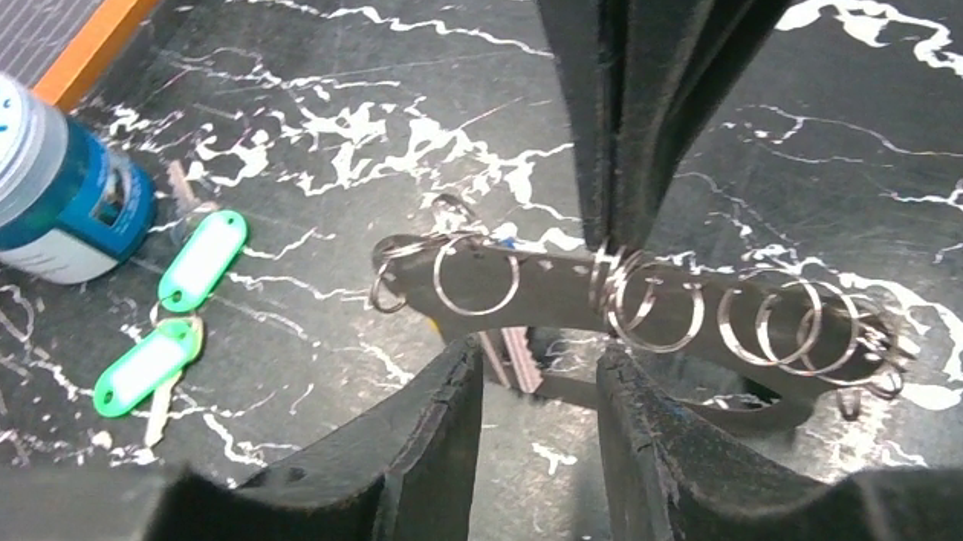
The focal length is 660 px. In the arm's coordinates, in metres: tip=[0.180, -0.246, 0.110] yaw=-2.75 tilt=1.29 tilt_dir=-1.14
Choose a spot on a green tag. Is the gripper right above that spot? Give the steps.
Green tag: pixel (205, 255)
Spot straight below the gripper: (578, 429)
Offset right in the picture ≈ -0.161 m
Offset up in the picture ≈ 0.077 m
Picture right, in the arm's axes = (cos(yaw), sin(yaw)) = (cos(-2.75), sin(-2.75)) = (-0.924, -0.382)
Picture up, in the arm's axes = (-sin(yaw), cos(yaw)) = (0.382, -0.924)
Move = offset right × picture right + offset up × picture up = -0.161 × (-0.924, -0.382) + 0.077 × (0.382, -0.924) = (0.178, -0.010) m
Goal = tip + move = (0.180, -0.246) + (0.178, -0.010) = (0.358, -0.256) m
Distance to move = √(0.178² + (-0.010)²) = 0.178 m
Lined up (within 0.02 m)? 0.178 ≥ 0.02, so no
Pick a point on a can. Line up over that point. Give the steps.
Can: pixel (26, 190)
Spot straight below the gripper: (578, 429)
Offset right in the picture ≈ -0.201 m
Offset up in the picture ≈ 0.083 m
Picture right, in the arm's axes = (cos(yaw), sin(yaw)) = (cos(-2.75), sin(-2.75)) = (-0.924, -0.382)
Picture up, in the arm's axes = (-sin(yaw), cos(yaw)) = (0.382, -0.924)
Move = offset right × picture right + offset up × picture up = -0.201 × (-0.924, -0.382) + 0.083 × (0.382, -0.924) = (0.217, 0.000) m
Goal = tip + move = (0.180, -0.246) + (0.217, 0.000) = (0.397, -0.246) m
Distance to move = √(0.217² + 0.000²) = 0.217 m
Lined up before moving (within 0.02 m)? 0.217 ≥ 0.02, so no
